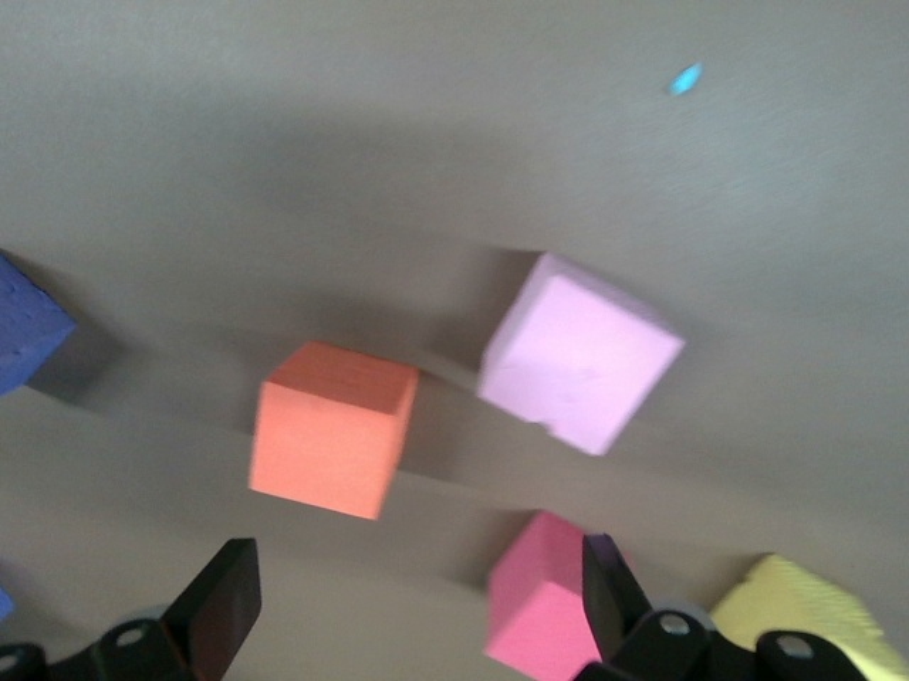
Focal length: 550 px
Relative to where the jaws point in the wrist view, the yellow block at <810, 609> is 3.6 inches down.
